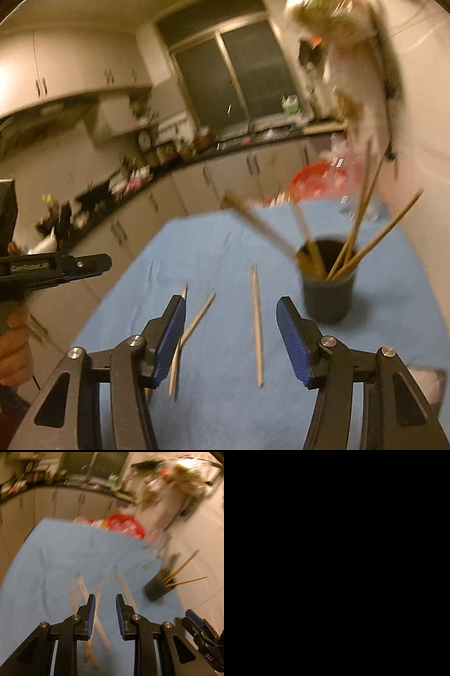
<question>What is the true 3D distance from the red basket @ [126, 525] to pixel [105, 509]? Measure in centimeters. No need to be exact.</question>
<answer>It comes to 74 cm.</answer>
<question>What is the true 3D distance from pixel [62, 627] to pixel [109, 638]? Measure in centimeters. No need to be exact.</question>
<answer>It comes to 21 cm.</answer>
<question>What is the true 3D distance from pixel [137, 512] to pixel [71, 605]? Measure in centimeters. No need to be exact.</question>
<answer>It comes to 130 cm.</answer>
